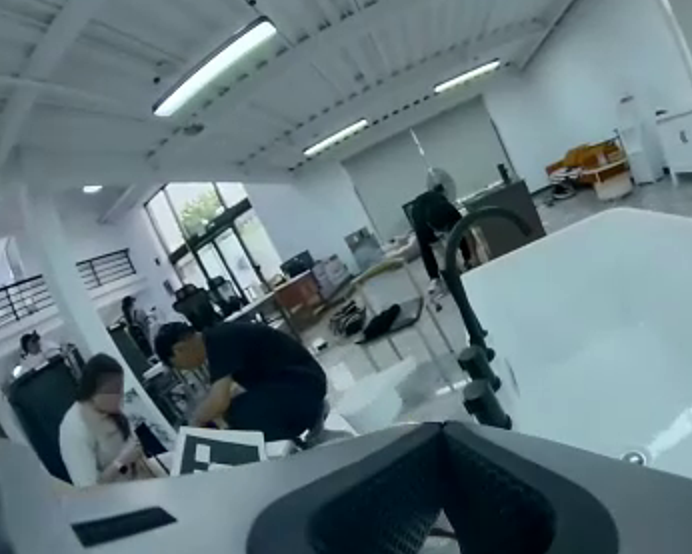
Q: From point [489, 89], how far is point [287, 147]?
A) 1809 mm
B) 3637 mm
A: B
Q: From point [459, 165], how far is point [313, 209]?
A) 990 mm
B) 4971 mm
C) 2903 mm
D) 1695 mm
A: C
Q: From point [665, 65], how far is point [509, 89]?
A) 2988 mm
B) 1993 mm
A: A
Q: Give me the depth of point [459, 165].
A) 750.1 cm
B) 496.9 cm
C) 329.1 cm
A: B
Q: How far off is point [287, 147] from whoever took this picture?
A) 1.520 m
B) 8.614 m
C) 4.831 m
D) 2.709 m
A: C
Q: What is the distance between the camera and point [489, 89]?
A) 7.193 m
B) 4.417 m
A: B
